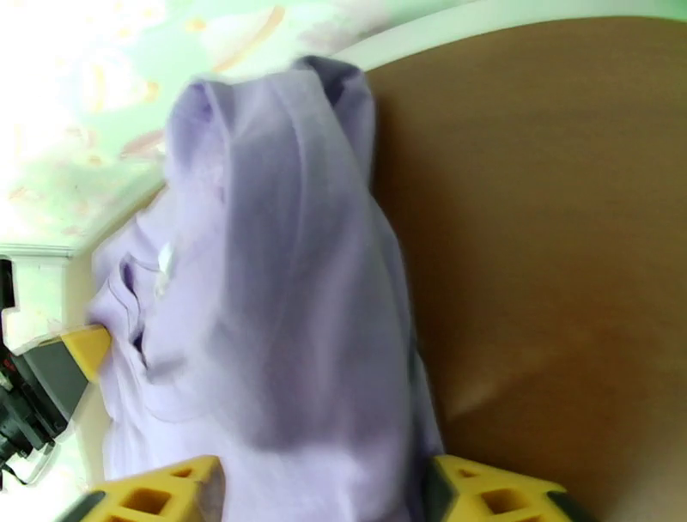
Prompt: Could you work out how far sideways the hand must move to line up with the shirt at (283, 283) (centimetres)? It may not be in the frame, in which case answer "n/a".
Response: 1.4 centimetres to the left

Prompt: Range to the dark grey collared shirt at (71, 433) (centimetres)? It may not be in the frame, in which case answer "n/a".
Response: n/a

